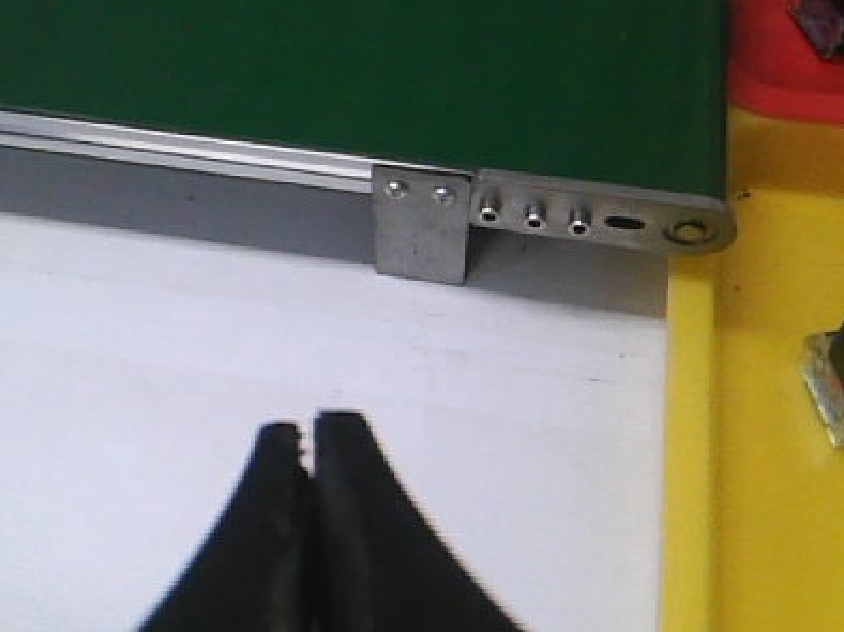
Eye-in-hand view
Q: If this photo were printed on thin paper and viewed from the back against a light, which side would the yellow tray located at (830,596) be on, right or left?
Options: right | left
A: left
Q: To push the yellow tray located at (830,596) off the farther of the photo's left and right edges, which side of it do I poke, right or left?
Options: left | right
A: right
